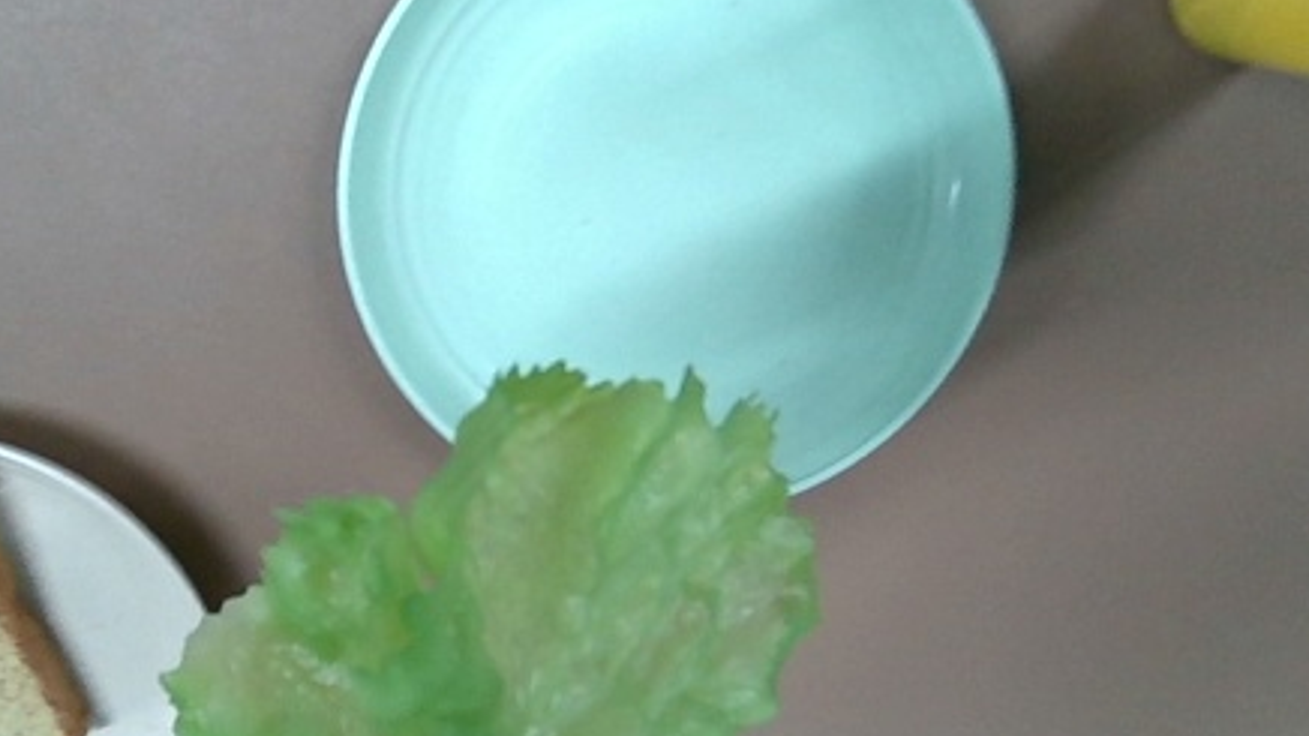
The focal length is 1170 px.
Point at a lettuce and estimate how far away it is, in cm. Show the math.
Location: (586, 602)
Edges: (179, 732), (806, 523)
Span in the image = sqrt((806 - 179)**2 + (732 - 523)**2) = 661 px
True span ~ 9.7 cm
Depth = focal length * true span / span in the image = 1170 * 9.7 / 661 = 17.2 cm
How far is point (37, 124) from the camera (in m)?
0.362
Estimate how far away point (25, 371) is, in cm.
39.3
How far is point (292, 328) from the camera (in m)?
0.386
